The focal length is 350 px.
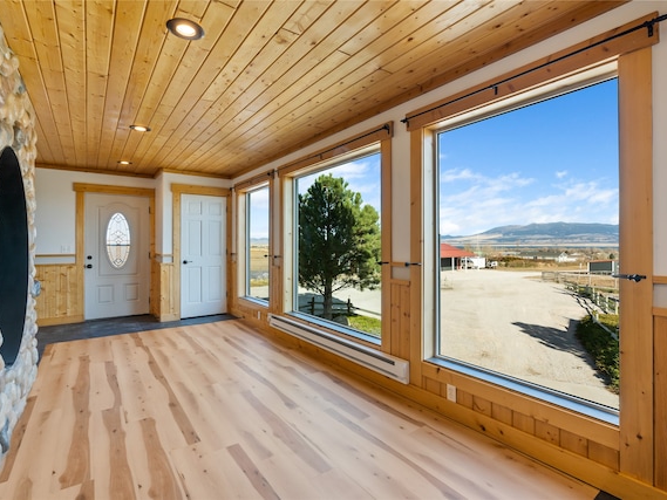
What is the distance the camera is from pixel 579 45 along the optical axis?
179cm

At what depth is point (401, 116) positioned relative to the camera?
2.79m

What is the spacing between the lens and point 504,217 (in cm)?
236

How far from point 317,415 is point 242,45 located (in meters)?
2.43

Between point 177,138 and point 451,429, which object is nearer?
point 451,429

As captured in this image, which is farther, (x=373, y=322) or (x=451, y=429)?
(x=373, y=322)

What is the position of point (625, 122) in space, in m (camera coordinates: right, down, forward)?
(1.38, -0.60, 1.66)

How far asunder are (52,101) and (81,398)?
7.88 feet

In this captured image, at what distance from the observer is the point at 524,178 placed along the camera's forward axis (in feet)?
7.42

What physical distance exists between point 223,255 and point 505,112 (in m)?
4.76

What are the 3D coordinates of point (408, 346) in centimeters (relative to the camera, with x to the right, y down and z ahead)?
(58, 75, 271)

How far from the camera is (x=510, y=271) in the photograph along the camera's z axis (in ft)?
7.86

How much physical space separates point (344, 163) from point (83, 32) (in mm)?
2312

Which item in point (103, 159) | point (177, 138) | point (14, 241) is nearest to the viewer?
point (14, 241)

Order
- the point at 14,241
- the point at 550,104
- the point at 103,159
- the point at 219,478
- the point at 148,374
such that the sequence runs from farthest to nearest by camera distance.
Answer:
the point at 103,159, the point at 148,374, the point at 14,241, the point at 550,104, the point at 219,478

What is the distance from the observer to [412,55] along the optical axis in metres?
2.19

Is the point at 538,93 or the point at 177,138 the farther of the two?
the point at 177,138

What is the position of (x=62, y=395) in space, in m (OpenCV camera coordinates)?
(-2.11, 1.13, 2.71)

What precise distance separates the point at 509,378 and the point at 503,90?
178 cm

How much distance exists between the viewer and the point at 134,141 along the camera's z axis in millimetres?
3987

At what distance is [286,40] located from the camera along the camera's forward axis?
2.02 m

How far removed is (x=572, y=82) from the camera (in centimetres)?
192

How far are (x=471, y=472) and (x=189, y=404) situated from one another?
194cm
